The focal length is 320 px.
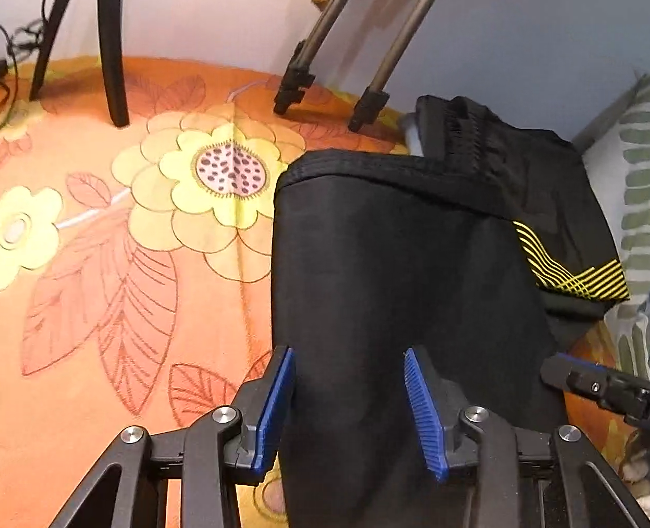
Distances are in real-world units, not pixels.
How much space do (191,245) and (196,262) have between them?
12 mm

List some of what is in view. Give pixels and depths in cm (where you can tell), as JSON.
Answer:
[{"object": "orange flowered bedspread", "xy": [96, 264], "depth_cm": 14.2}, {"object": "small tripod", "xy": [107, 29]}, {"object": "black pants", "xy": [399, 279], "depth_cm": 16.6}, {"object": "striped pillow", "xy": [644, 175]}]

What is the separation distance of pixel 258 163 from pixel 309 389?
16.5cm

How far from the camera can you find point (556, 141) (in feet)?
0.998

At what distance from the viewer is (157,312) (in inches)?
5.69

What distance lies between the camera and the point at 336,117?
31.6cm

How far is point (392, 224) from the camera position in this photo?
0.579ft

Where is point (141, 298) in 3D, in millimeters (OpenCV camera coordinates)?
(-94, 17, 145)

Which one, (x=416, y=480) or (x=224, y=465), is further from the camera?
(x=416, y=480)

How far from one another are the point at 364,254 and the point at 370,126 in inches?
8.97

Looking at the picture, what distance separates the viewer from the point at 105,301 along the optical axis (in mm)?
135

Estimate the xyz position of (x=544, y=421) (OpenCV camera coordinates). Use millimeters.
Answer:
(132, 97, 144)

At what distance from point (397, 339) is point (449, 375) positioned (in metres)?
0.036

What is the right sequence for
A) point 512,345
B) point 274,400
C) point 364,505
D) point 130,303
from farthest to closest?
1. point 512,345
2. point 130,303
3. point 364,505
4. point 274,400

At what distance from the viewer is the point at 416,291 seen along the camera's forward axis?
167 millimetres

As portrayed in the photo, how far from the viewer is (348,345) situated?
0.144m

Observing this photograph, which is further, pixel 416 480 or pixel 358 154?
pixel 358 154

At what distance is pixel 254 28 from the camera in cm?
26.4
